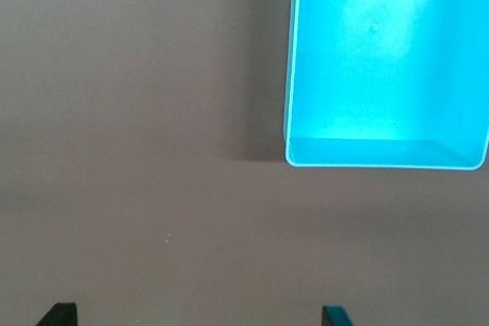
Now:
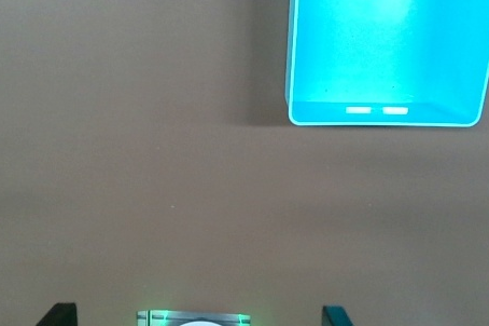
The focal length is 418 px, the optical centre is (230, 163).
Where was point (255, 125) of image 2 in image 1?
[252, 160]
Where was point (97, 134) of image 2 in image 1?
[90, 167]
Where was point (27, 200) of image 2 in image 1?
[18, 232]
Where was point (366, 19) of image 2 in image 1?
[367, 55]
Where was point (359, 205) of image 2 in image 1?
[358, 242]
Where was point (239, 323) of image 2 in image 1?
out of view
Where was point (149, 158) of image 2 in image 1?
[142, 191]
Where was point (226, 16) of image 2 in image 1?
[223, 50]
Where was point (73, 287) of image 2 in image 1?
hidden
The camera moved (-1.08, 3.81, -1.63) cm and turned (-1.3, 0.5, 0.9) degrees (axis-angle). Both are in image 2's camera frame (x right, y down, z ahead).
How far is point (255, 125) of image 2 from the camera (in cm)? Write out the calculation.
Match in image 1: (252, 160)
Lens distortion: small
With the camera's turn undone = (252, 160) rotated by (1.3, -0.5, -0.9) degrees = (248, 150)
Parallax in y = 150 - 125 = 25 px
Pixels from centre = 150 - 163 = -13 px
Depth = (focal length × move down - pixels from centre × move ahead) / parallax = (418 × 3.81 - (-13) × (-1.63)) / 25 = (1592.58 - 21.19) / 25 = 1571.39 / 25 = 62.9 cm
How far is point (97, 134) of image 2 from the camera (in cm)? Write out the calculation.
Match in image 1: (90, 167)
Lens distortion: small
With the camera's turn undone = (90, 167) rotated by (1.3, -0.5, -0.9) degrees = (86, 160)
Parallax in y = 160 - 134 = 26 px
Pixels from centre = 160 - 163 = -3 px
Depth = (focal length × move down - pixels from centre × move ahead) / parallax = (418 × 3.81 - (-3) × (-1.63)) / 26 = (1592.58 - 4.89) / 26 = 1587.69 / 26 = 61.1 cm
